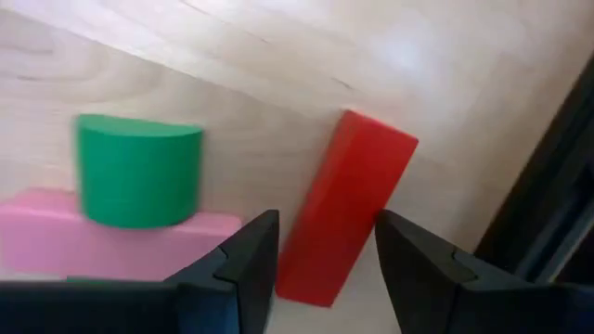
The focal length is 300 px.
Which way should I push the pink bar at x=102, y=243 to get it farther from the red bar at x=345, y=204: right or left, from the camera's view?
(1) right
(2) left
(2)

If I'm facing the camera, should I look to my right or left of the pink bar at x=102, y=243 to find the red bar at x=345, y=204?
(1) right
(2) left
(2)

